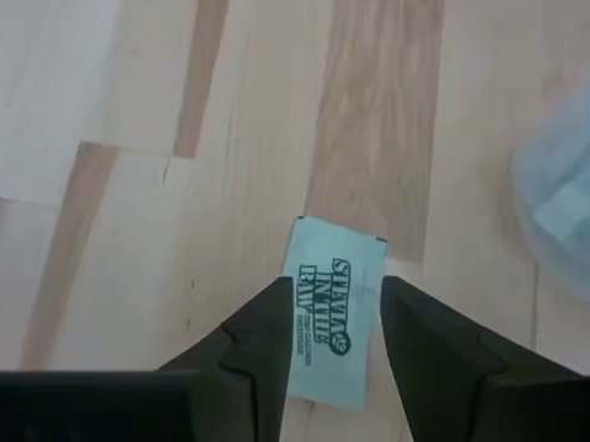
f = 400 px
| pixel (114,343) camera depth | 5.5 inches |
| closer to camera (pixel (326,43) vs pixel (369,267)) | pixel (369,267) |
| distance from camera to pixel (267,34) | 6.6 inches |
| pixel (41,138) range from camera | 6.1 inches |
